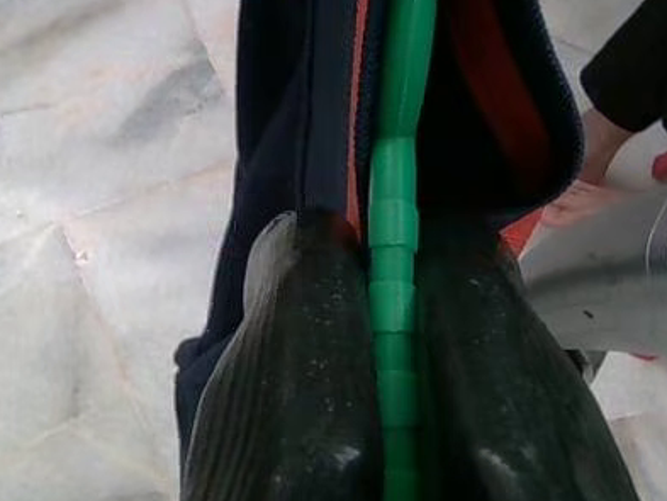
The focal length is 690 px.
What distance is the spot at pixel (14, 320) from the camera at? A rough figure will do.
~82cm
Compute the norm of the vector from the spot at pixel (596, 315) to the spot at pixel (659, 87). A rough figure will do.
~51cm
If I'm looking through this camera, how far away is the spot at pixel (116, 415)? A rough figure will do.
~80cm
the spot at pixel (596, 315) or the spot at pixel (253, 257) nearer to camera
the spot at pixel (253, 257)
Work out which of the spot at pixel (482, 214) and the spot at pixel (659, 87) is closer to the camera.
the spot at pixel (482, 214)
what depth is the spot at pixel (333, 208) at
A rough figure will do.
~8cm
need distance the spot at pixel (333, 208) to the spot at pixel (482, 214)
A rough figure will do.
~2cm
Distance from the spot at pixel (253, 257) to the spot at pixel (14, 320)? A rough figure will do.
~82cm
